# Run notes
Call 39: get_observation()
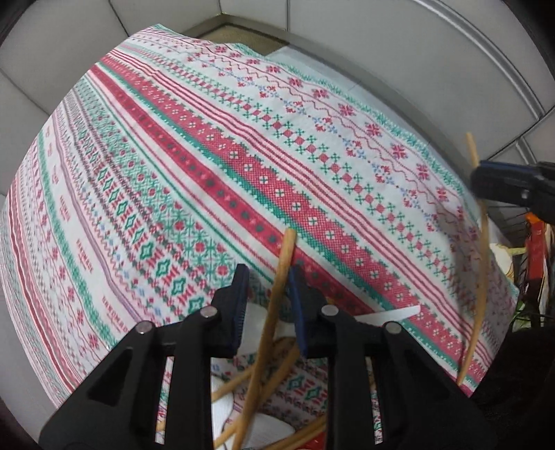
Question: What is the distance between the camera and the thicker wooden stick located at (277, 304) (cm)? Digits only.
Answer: 12.3

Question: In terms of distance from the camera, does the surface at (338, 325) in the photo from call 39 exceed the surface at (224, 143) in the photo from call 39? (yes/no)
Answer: No

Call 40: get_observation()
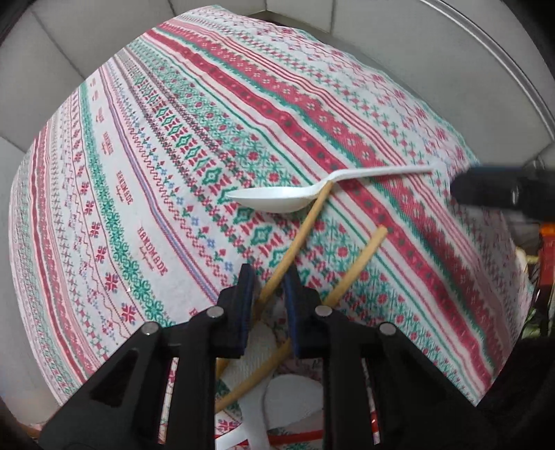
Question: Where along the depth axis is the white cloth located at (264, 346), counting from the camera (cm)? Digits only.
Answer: 11.4

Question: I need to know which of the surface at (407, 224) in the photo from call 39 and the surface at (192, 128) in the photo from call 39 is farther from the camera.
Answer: surface at (192, 128) in the photo from call 39

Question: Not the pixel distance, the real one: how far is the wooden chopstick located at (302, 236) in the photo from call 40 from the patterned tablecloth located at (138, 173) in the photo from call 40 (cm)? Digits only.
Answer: 14.2

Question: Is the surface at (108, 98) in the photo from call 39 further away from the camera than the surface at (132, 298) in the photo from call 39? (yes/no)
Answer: Yes

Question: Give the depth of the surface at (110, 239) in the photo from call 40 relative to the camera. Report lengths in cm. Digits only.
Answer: 14.2

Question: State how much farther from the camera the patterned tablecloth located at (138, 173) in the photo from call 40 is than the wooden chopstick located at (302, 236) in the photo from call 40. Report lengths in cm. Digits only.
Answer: 2.8

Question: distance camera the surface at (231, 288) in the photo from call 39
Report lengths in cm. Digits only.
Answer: 8.7

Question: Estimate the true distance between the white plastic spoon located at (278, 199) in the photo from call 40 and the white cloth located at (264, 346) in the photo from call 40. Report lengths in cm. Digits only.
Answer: 9.0

